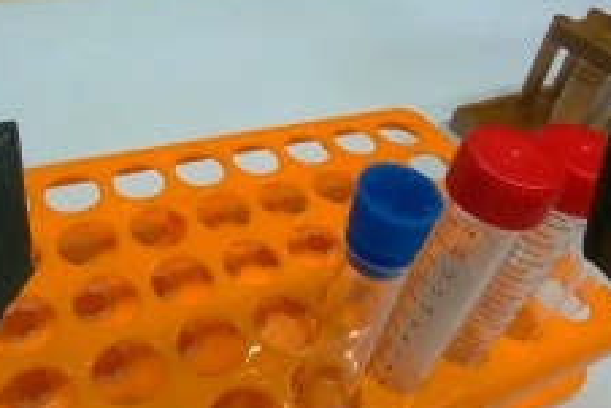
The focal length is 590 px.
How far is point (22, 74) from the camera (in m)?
0.328
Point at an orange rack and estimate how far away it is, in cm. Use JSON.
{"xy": [152, 333], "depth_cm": 15.6}
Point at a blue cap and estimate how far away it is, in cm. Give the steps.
Location: (396, 206)
Edge pixels: (362, 272), (412, 170)
Span in pixels = √((412 − 362)² + (272 − 170)²) = 114 px
Real span ≈ 2.2 cm
Distance = focal length × real span ÷ span in pixels = 590 × 2.2 ÷ 114 = 11.4 cm
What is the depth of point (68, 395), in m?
0.142
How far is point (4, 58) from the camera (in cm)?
33.7
